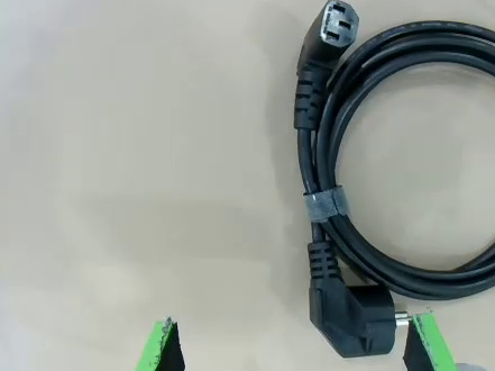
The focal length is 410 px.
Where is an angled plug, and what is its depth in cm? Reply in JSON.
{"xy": [355, 325], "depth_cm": 18.9}
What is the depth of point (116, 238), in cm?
21.1
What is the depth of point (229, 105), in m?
0.200
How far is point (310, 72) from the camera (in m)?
0.180
